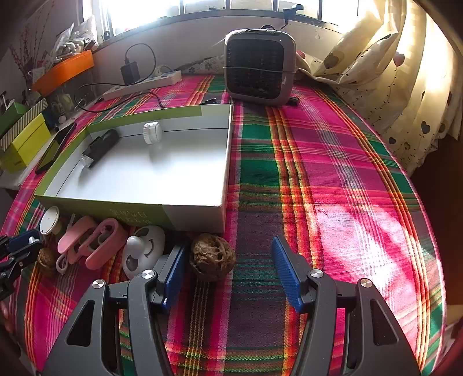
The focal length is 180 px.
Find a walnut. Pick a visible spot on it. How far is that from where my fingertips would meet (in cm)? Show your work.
Where the fingertips would meet: at (231, 243), depth ≈ 12.9 cm
Walnut: at (212, 256), depth ≈ 9.7 cm
Forward = object depth − fingertip depth = 9.7 − 12.9 = -3.2 cm
Right of the fingertips ≈ -1.1 cm
Down from the fingertips ≈ 0.0 cm
Total distance = √(forward² + right² + down²) = √((-3.2)² + (-1.1)² + 0.0²) = 3.4 cm
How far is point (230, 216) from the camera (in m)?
0.140
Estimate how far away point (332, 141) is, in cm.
20.6
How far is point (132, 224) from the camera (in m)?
0.130
